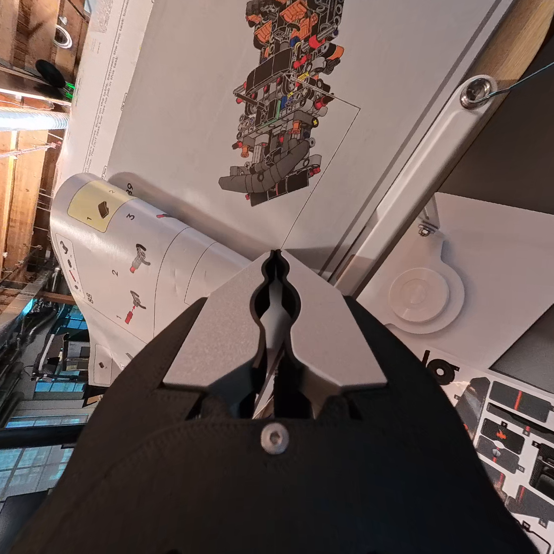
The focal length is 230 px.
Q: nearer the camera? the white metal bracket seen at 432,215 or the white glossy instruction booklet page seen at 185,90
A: white glossy instruction booklet page
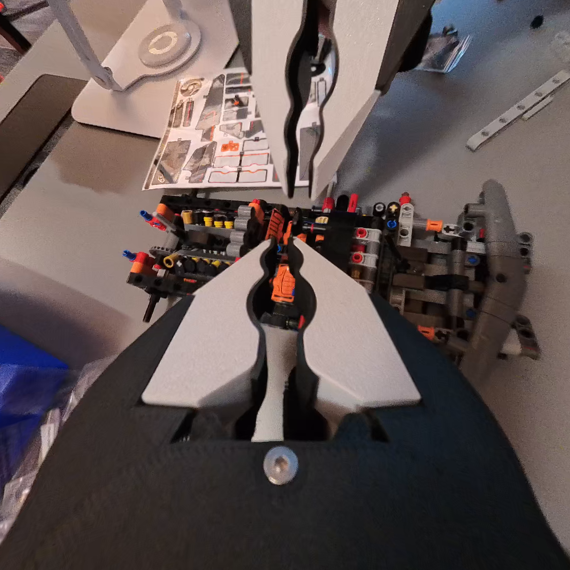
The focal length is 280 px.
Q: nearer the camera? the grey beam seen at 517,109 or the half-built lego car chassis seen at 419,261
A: half-built lego car chassis
